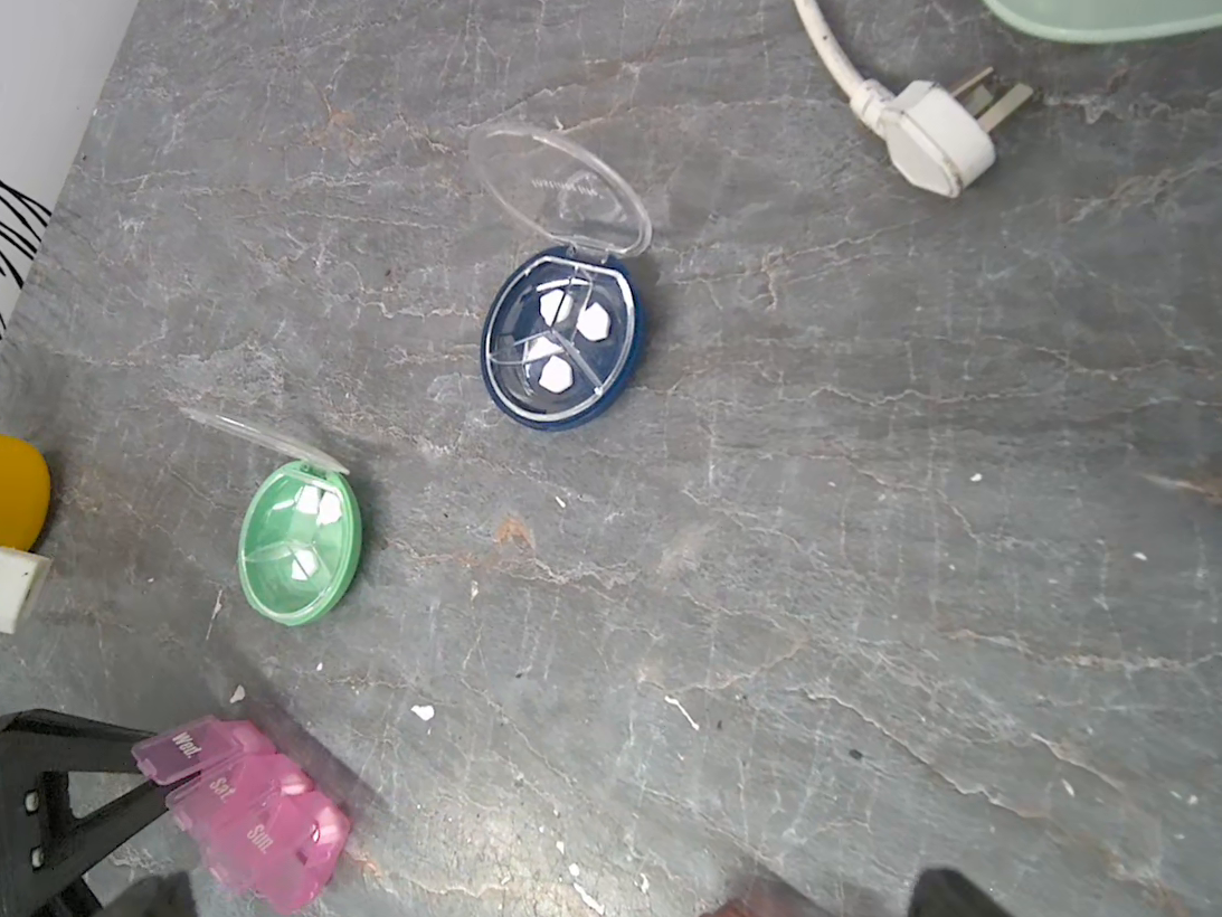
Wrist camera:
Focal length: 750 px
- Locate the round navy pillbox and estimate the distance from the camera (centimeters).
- (562, 337), 31.1 cm
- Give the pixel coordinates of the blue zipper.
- I don't see a blue zipper.
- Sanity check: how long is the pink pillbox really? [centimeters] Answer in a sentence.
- I'd put the pink pillbox at 9.5 cm.
